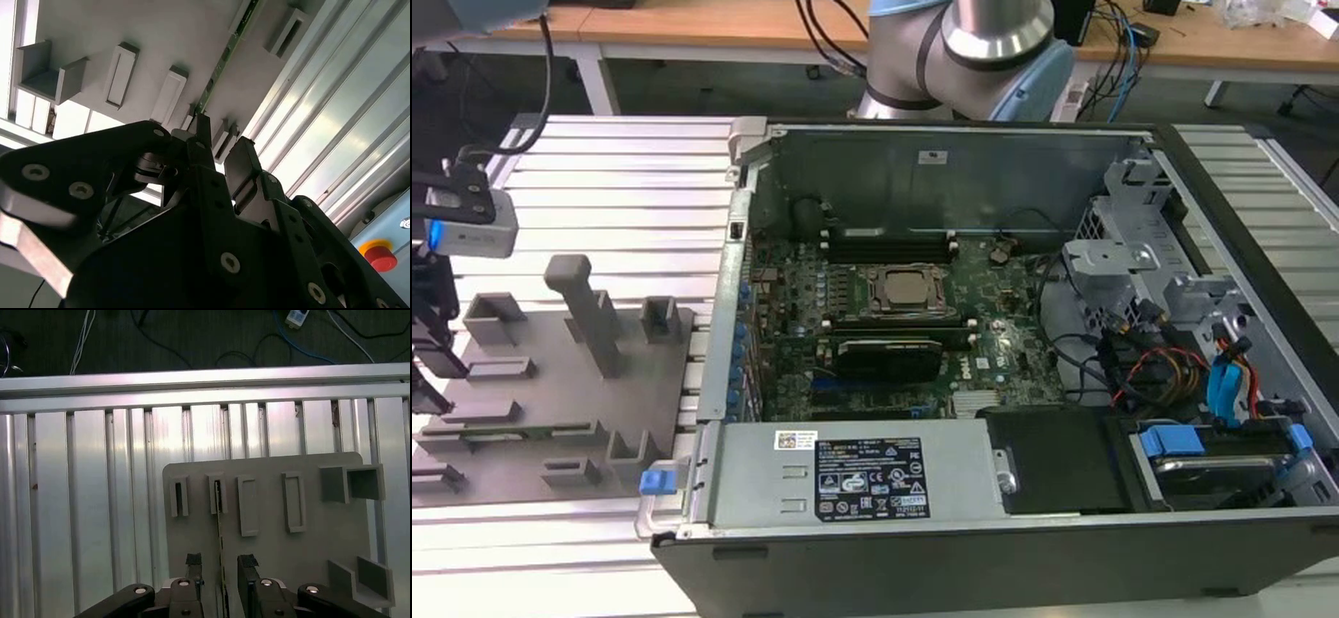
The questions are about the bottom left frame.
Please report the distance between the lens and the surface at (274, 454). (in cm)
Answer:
26.4cm from the camera.
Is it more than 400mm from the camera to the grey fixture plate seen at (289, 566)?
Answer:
No.
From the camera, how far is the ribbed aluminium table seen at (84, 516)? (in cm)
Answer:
That's 25.6cm.
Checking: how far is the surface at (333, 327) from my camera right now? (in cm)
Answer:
Approximately 114.4cm.
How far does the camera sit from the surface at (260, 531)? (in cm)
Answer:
I'd say 25.4cm.
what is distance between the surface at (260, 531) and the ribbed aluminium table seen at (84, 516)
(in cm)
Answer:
I get 17.9cm.
